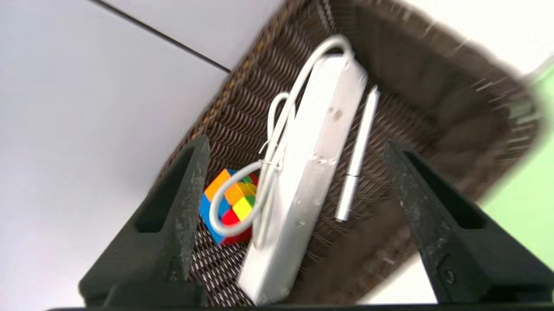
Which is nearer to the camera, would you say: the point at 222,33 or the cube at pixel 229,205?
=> point at 222,33
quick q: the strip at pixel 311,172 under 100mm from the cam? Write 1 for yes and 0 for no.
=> 0
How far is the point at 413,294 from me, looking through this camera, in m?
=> 0.261
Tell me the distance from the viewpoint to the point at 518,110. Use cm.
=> 15.5
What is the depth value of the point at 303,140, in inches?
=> 9.8
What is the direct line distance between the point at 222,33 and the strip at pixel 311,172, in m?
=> 0.139
